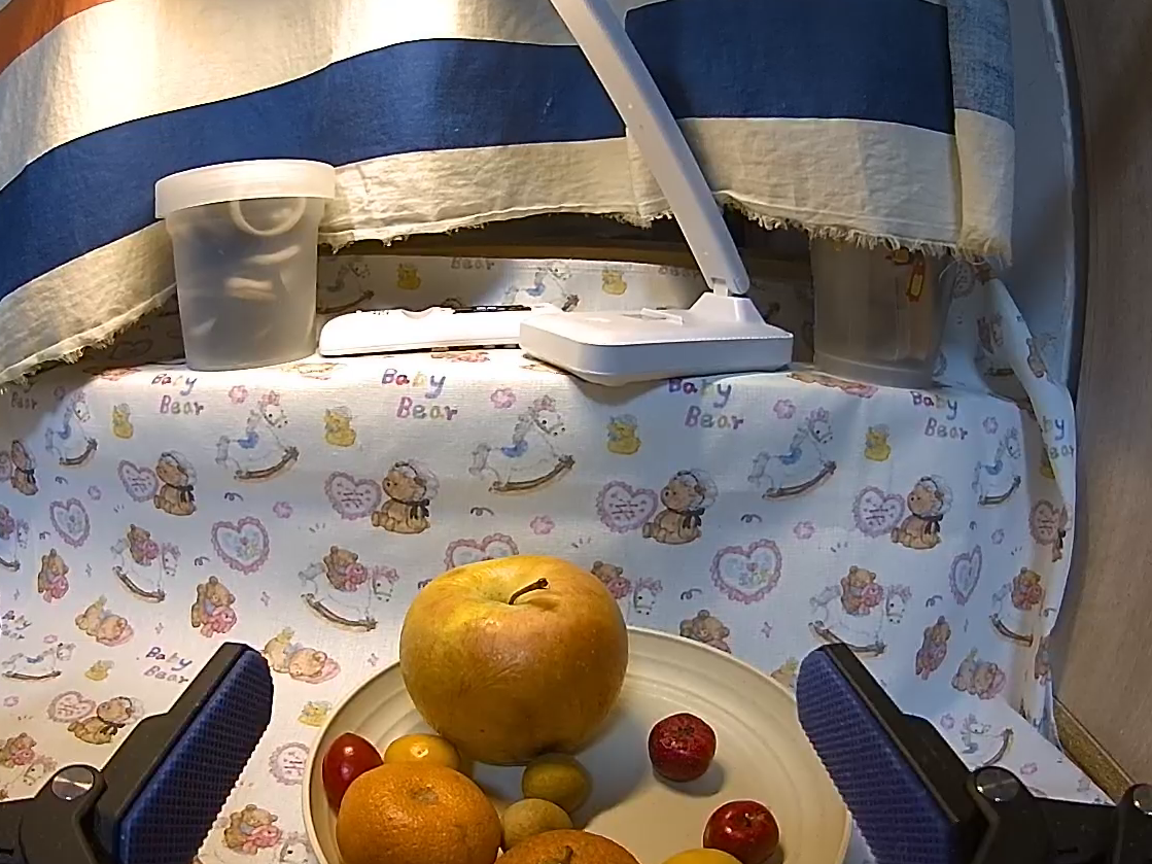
After mirroring the image top-to-bottom, is the lidded translucent tub at (244, 265) on the right or left side?

left

Reading the picture upward from its lower edge, which comes last, the large yellow apple at (514, 658) or the white remote at (424, 332)?

the white remote

If a cover slid in from the right edge of the image, would the white remote at (424, 332) be hidden after or before the lit white desk lamp at (656, 342)?

after

Dragging both straight at the camera, does the large yellow apple at (514, 658) reach it before the white remote at (424, 332)?

yes

With pixel x growing to the right, is the x of the white remote at (424, 332) minus the x of the lit white desk lamp at (656, 342) positive or negative?

negative

